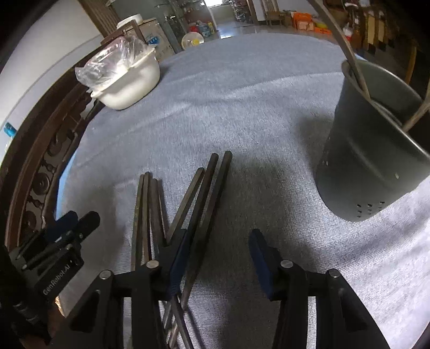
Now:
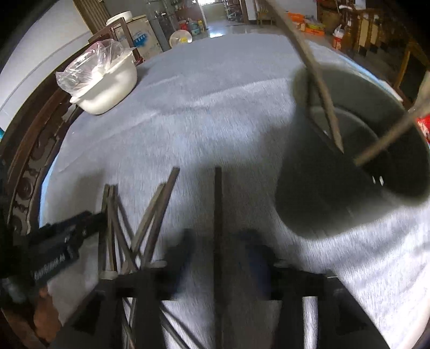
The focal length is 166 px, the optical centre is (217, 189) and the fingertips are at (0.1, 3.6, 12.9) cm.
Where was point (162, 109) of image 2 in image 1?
[193, 101]
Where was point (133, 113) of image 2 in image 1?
[161, 106]
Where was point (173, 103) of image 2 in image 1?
[204, 96]
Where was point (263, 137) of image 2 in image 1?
[299, 127]
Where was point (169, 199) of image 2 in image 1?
[210, 183]
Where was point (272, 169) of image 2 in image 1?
[313, 156]
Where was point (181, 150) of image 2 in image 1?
[220, 139]
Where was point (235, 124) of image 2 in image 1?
[271, 116]
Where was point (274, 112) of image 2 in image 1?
[305, 105]
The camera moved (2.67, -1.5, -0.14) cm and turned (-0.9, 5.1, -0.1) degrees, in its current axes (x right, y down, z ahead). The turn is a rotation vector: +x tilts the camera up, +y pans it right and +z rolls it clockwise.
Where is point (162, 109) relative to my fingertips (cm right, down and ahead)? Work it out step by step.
Match in image 1: (193, 101)
Lens distortion: too large to triangulate
Depth ≈ 21.9 cm
Right of the camera ≈ -8.3 cm
Down from the camera ≈ -12.2 cm
Offset = (right, down, depth) − fingertips = (-8.3, -12.2, 21.9) − (0.1, 3.6, 12.9) = (-8.4, -15.8, 9.0) cm
Between the fingers? no
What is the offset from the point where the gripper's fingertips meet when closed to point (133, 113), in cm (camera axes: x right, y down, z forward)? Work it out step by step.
Match in image 1: (161, 106)
Lens distortion: too large to triangulate
Depth ≈ 23.7 cm
Right of the camera ≈ -14.5 cm
Down from the camera ≈ -13.2 cm
Offset = (right, down, depth) − fingertips = (-14.5, -13.2, 23.7) − (0.1, 3.6, 12.9) = (-14.6, -16.8, 10.8) cm
Between the fingers? no
